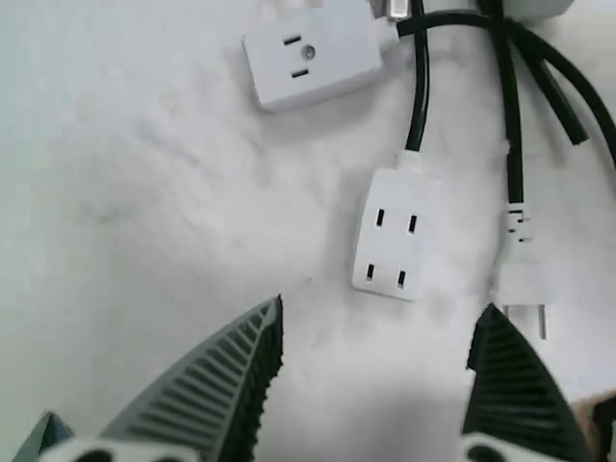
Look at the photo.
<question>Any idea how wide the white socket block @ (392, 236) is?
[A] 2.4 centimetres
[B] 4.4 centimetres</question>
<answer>A</answer>
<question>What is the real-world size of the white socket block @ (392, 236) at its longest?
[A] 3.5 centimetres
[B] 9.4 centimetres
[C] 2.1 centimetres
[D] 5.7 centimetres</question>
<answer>D</answer>
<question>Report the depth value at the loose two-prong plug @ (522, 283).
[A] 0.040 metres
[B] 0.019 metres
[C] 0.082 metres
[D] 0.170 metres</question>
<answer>D</answer>
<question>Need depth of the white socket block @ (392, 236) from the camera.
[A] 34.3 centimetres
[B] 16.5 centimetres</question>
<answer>B</answer>
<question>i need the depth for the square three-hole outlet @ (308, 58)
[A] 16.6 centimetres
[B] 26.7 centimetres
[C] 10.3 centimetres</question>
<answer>A</answer>
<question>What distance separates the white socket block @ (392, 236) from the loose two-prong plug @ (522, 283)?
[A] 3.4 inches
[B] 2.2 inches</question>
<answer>B</answer>
